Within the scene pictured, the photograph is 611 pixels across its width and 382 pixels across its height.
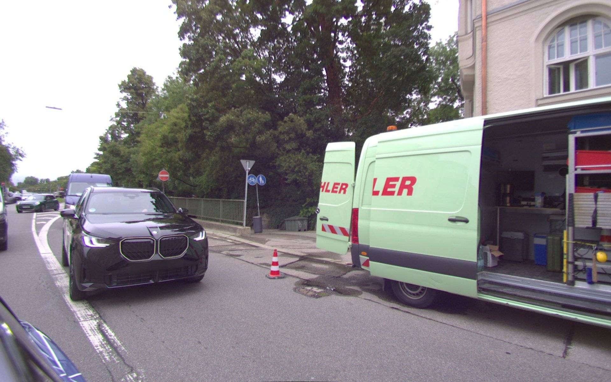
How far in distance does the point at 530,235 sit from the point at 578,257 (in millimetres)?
877

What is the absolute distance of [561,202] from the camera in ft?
15.4

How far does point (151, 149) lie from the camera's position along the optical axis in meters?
26.8

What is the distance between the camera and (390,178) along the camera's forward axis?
470 centimetres

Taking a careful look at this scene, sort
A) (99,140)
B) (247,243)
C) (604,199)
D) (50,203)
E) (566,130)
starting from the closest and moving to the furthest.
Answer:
(604,199) → (566,130) → (247,243) → (50,203) → (99,140)

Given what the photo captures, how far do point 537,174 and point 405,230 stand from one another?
241 centimetres

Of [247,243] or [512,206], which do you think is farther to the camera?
[247,243]

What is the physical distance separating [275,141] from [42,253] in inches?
450

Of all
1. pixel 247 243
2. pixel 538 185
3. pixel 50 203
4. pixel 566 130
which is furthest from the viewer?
pixel 50 203

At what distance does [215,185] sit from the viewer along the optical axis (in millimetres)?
25684

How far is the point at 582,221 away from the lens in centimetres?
409

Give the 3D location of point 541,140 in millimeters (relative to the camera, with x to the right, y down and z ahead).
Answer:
(3661, -731, 4829)

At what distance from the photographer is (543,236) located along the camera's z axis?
471 centimetres

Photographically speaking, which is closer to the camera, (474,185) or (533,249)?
(474,185)

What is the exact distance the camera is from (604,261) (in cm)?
372

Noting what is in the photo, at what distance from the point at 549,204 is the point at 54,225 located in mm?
20795

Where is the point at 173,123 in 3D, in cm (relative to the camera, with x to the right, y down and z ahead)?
(-1045, -534, 2615)

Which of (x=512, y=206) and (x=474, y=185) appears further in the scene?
(x=512, y=206)

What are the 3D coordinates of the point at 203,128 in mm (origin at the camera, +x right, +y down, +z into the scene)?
(-5383, -3315, 17531)

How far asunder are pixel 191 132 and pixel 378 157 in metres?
15.0

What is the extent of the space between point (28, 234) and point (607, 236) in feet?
57.8

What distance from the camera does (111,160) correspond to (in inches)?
1928

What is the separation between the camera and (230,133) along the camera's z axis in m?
16.9
